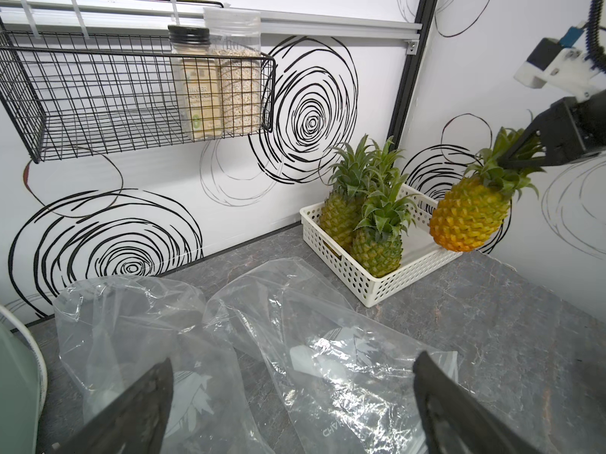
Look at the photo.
**Question:** Which is farther from the spot the photo was taken from, the spot at [342, 73] or the yellow pineapple at pixel [468, 214]?
A. the spot at [342, 73]
B. the yellow pineapple at pixel [468, 214]
**Answer:** A

**Question:** Which lies at the greater depth: the spot at [8, 17] or the spot at [521, 324]?
A. the spot at [521, 324]
B. the spot at [8, 17]
**Answer:** A

**Question:** Is the distance from the camera to the spot at [109, 208] smaller than the distance from the camera to the spot at [154, 253]?
A. No
B. Yes
**Answer:** B

**Question:** how far behind the spot at [270, 359], depth-wise, is the spot at [498, 96]?
A. 0.106 m
B. 0.189 m
**Answer:** B

